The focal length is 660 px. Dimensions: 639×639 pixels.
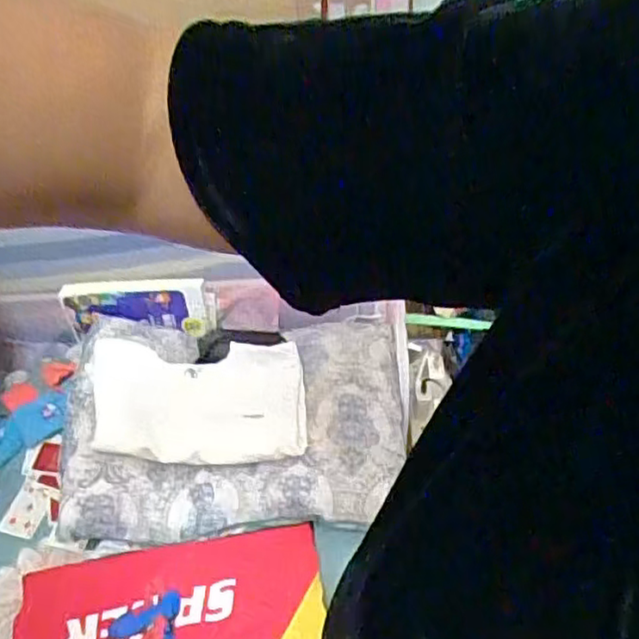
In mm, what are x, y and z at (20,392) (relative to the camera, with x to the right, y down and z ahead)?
(-472, 115, 1049)

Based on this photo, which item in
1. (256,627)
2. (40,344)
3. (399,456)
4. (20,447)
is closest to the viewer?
(256,627)

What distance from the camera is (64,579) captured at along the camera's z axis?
2.679ft

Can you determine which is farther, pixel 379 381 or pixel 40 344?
pixel 40 344

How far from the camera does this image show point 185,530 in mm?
906

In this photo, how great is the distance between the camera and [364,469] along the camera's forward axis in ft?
2.912

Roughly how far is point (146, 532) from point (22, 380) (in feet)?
1.142

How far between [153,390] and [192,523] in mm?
194

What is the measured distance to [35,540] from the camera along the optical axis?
3.133 feet

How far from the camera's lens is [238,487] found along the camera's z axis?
0.917 meters

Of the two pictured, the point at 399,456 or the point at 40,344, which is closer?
the point at 399,456

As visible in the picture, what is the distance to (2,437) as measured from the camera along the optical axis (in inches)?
39.58

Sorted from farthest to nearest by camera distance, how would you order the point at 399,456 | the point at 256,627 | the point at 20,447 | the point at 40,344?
the point at 40,344 → the point at 20,447 → the point at 399,456 → the point at 256,627

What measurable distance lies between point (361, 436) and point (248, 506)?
0.183m

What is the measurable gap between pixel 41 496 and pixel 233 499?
306 millimetres

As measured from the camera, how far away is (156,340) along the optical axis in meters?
1.040

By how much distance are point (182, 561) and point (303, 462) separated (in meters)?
0.201

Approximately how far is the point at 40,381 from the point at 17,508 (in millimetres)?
204

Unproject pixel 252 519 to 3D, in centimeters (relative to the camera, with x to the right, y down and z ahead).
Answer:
(-9.2, 27.5, 91.2)

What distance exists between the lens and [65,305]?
1059 mm

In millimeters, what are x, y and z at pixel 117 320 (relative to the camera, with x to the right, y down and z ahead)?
(-326, 2, 1074)

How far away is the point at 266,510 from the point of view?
2.995 ft
